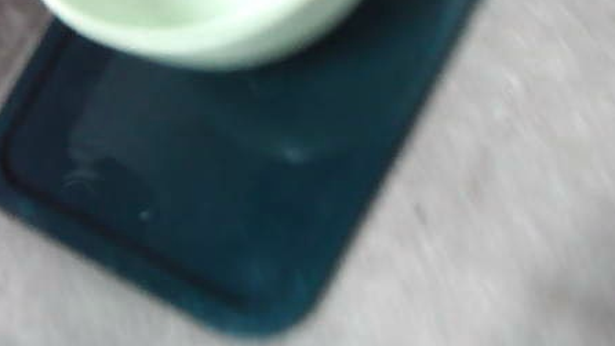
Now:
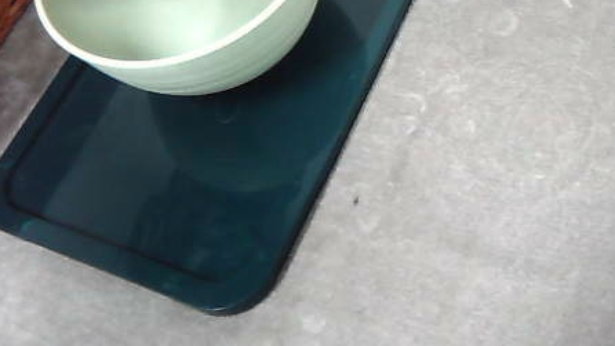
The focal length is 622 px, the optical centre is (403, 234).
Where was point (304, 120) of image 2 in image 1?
[358, 96]
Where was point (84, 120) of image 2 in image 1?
[91, 72]
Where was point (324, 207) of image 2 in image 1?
[382, 220]
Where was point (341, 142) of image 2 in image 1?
[404, 130]
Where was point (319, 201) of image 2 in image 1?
[372, 207]
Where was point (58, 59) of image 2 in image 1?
out of view
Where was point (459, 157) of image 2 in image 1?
[557, 164]
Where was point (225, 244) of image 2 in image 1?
[257, 254]
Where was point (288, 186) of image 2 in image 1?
[336, 186]
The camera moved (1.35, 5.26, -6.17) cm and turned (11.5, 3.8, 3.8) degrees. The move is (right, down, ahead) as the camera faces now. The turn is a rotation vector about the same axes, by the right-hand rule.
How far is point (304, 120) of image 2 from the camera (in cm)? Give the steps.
In image 1: (358, 96)
Lens distortion: small
Without the rotation = (358, 96) rotated by (-11.5, -3.8, -3.8) degrees = (313, 227)
Shift in y = 227 − 120 = 107 px
Pixels from centre = 227 − 234 = -7 px
Depth = (focal length × move down − pixels from centre × move ahead) / shift = (622 × 5.26 − (-7) × (-6.17)) / 107 = (3271.72 − 43.19) / 107 = 3228.53 / 107 = 30.2 cm
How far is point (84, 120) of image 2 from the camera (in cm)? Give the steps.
In image 1: (91, 72)
Lens distortion: small
Without the rotation = (91, 72) rotated by (-11.5, -3.8, -3.8) degrees = (41, 219)
Shift in y = 219 − 120 = 99 px
Pixels from centre = 219 − 234 = -15 px
Depth = (focal length × move down − pixels from centre × move ahead) / shift = (622 × 5.26 − (-15) × (-6.17)) / 99 = (3271.72 − 92.55) / 99 = 3179.17 / 99 = 32.1 cm
